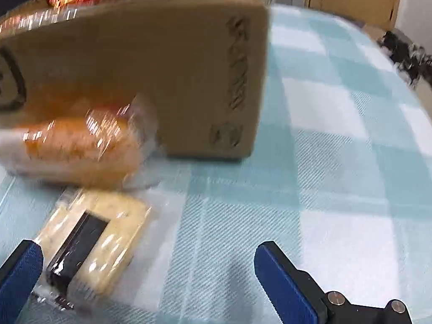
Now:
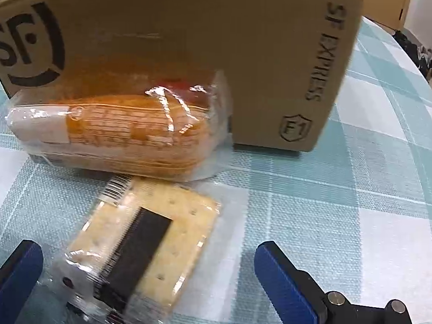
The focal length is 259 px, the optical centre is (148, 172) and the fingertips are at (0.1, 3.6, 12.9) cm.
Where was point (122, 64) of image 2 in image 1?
[70, 93]
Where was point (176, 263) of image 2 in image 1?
[108, 258]
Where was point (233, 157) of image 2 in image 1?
[173, 166]
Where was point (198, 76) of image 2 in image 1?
[126, 99]
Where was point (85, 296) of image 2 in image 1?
[42, 283]
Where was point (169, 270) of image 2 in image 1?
[103, 263]
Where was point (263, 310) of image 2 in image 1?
[191, 303]
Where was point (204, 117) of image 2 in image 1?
[127, 134]
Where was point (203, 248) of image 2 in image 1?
[134, 245]
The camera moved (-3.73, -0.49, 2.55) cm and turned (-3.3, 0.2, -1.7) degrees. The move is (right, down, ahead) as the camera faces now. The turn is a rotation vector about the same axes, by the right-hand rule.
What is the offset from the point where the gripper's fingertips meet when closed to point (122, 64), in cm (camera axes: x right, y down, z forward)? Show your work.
In image 1: (70, 93)
Lens distortion: too large to triangulate
Depth by eye: about 12.8 cm
Right of the camera: about -1.3 cm
Down from the camera: about -5.7 cm
From the fingertips = (right, down, depth) - fingertips = (-1.3, -5.7, 12.8) - (0.1, 3.6, 12.9) = (-1.4, -9.3, -0.1) cm
Between the fingers? no
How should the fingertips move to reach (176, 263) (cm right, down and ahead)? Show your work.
In image 1: (108, 258)
Lens distortion: small
Without the rotation = (108, 258) rotated by (3.3, -0.2, 1.7) degrees = (105, 241)
Shift in x = 105 - 176 = -71 px
Pixels from centre = 105 - 148 = -43 px
Depth = (focal length * move right - pixels from centre * move ahead) / shift = (259 * (-3.73) - (-43) * 2.55) / (-71) = (-966.07 - (-109.65)) / (-71) = -856.42 / (-71) = 12.1 cm
Right of the camera: about 1.4 cm
Down from the camera: about 4.4 cm
From the fingertips = (right, down, depth) - fingertips = (1.4, 4.4, 12.1) - (0.1, 3.6, 12.9) = (1.3, 0.8, -0.8) cm
Between the fingers? yes
